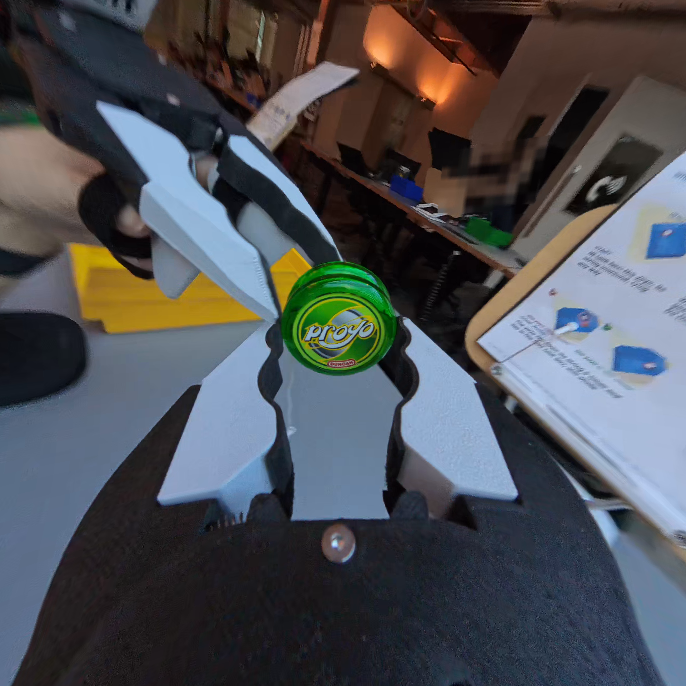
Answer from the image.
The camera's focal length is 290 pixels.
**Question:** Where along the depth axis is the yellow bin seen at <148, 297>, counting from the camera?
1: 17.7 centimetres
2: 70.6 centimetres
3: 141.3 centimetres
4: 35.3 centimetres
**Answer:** 4

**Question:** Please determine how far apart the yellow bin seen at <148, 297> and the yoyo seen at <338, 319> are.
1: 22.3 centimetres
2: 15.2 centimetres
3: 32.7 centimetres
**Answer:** 3

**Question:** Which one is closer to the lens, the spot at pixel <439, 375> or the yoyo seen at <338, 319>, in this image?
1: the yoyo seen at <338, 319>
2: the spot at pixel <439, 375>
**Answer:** 2

